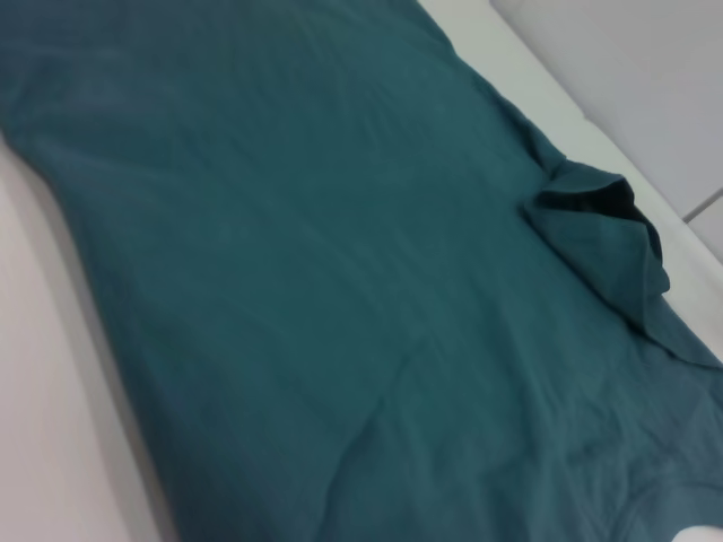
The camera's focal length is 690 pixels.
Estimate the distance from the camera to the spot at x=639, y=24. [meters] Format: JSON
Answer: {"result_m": 0.868}
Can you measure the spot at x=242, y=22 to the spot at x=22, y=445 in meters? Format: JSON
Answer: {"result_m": 0.318}
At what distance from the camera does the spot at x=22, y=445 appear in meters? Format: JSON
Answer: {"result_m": 0.186}
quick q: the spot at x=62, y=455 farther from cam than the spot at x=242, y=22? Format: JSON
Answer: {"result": false}
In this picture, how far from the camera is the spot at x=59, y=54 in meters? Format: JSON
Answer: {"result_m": 0.295}
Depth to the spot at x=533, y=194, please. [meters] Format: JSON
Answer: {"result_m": 0.538}
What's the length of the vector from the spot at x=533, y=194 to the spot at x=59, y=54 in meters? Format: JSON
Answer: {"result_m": 0.360}
